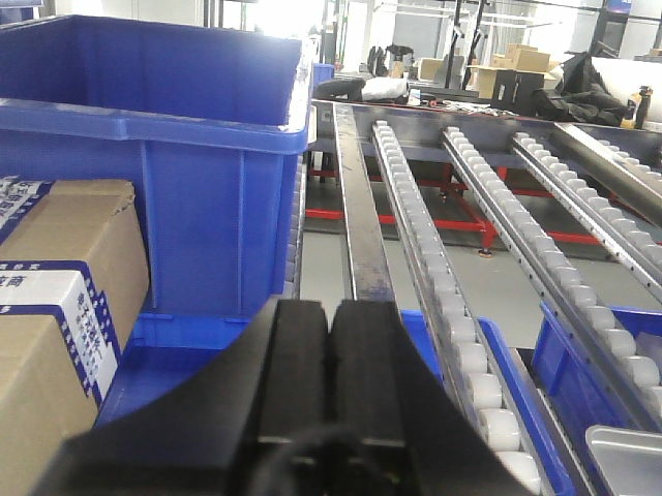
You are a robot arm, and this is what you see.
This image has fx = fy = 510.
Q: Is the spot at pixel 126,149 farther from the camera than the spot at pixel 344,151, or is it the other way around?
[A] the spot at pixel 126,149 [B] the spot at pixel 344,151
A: B
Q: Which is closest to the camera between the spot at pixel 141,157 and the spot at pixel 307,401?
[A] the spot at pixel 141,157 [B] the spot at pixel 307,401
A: B
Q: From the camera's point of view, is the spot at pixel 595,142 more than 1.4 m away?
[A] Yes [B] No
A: B
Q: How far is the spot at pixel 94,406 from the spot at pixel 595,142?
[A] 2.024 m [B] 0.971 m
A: B
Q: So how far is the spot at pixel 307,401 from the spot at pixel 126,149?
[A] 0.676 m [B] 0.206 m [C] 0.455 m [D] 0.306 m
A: D
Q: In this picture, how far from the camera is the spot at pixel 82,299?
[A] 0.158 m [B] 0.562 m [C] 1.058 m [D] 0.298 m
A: D
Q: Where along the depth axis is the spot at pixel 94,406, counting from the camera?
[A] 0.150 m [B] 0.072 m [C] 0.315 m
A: C
